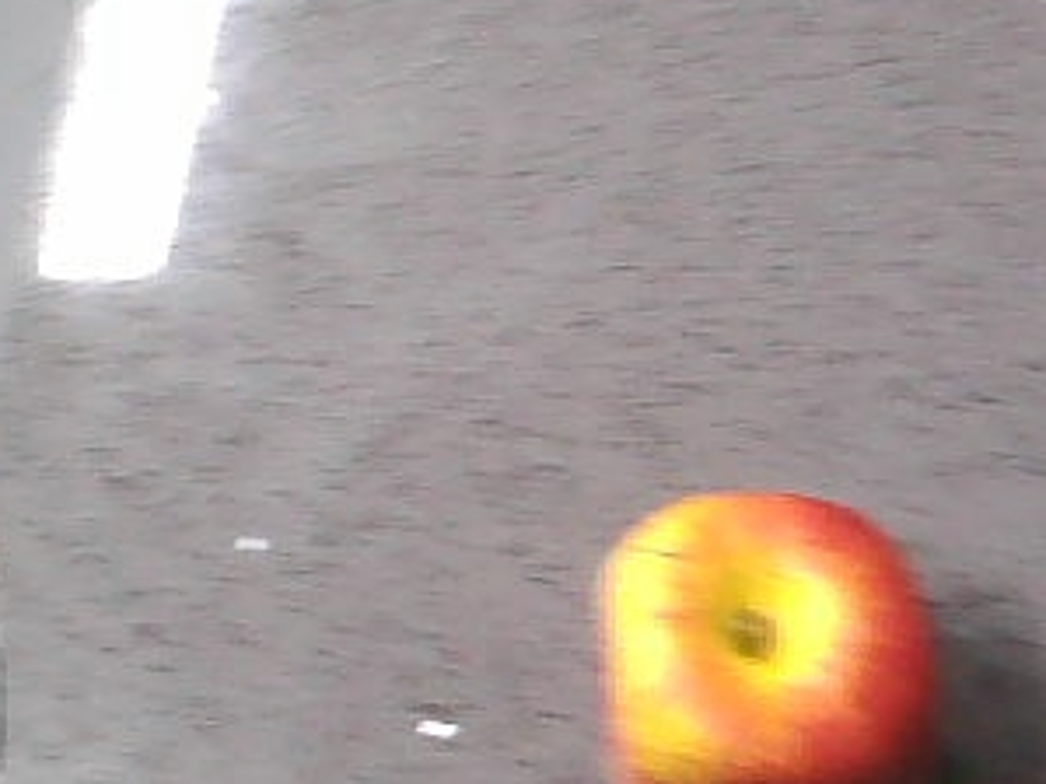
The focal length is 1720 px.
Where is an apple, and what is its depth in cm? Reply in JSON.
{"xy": [771, 642], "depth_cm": 33.0}
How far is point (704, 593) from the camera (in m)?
0.34
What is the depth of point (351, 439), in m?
0.44
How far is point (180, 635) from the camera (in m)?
0.41
